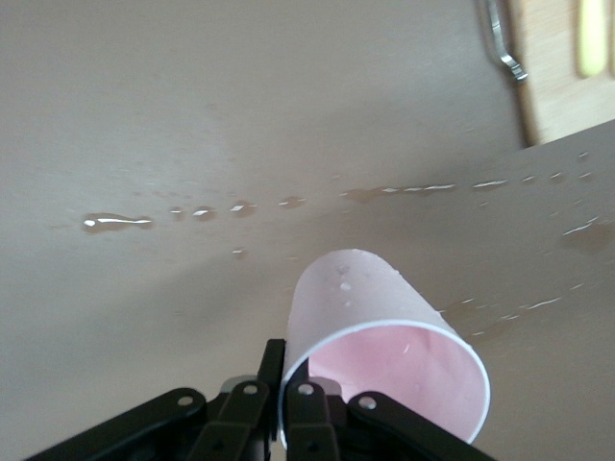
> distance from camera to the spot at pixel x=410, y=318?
Approx. 4.8 inches.
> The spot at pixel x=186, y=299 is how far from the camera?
Approx. 14.6 inches.
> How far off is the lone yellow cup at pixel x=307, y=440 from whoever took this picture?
I can't spot any lone yellow cup.
